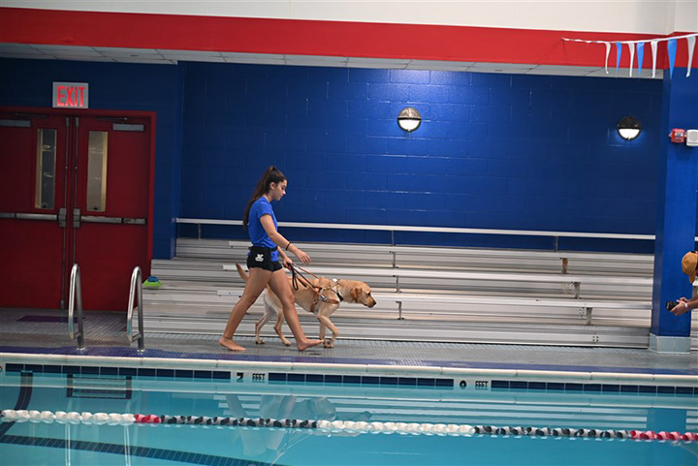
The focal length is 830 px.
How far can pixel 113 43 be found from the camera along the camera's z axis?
820 centimetres

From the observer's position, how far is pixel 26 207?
9656 millimetres

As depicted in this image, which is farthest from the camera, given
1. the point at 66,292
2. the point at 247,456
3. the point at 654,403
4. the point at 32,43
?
the point at 66,292

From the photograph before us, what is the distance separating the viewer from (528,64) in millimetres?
8258

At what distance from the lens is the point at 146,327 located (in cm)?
845

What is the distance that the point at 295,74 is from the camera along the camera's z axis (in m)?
10.2

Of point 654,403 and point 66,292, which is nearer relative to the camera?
point 654,403

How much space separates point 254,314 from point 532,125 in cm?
426

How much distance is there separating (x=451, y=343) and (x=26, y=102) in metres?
5.50

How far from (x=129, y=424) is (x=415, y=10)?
16.1ft

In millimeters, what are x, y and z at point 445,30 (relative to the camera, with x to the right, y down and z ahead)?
(961, -2019, 8234)

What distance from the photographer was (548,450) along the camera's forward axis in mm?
5379

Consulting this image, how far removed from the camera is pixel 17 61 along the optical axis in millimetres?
9430

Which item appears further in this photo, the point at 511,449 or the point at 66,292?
the point at 66,292

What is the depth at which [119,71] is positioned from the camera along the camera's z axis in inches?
371

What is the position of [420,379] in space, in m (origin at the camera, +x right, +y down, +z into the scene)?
(0.60, 1.24, 7.00)

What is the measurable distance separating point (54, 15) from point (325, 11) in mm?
2674

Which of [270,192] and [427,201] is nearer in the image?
[270,192]

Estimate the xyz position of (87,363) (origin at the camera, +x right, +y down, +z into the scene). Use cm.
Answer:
(-221, 111, 698)

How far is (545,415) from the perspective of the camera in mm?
6227

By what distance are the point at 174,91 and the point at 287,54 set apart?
1.87 meters

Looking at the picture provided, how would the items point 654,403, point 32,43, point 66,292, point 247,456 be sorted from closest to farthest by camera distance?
point 247,456 < point 654,403 < point 32,43 < point 66,292

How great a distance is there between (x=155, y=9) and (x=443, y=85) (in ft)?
12.2
